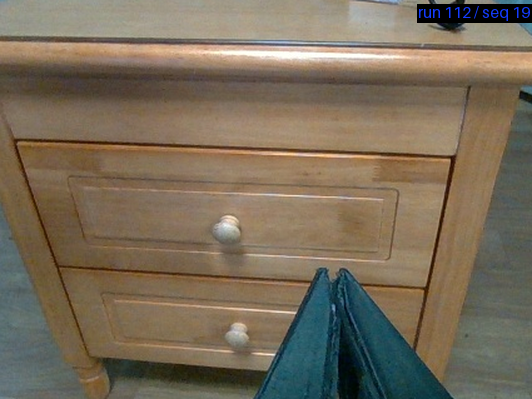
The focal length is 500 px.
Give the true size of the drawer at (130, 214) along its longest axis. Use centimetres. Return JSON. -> {"value_cm": 36.9}
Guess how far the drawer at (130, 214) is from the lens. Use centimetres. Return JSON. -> {"value_cm": 46.3}
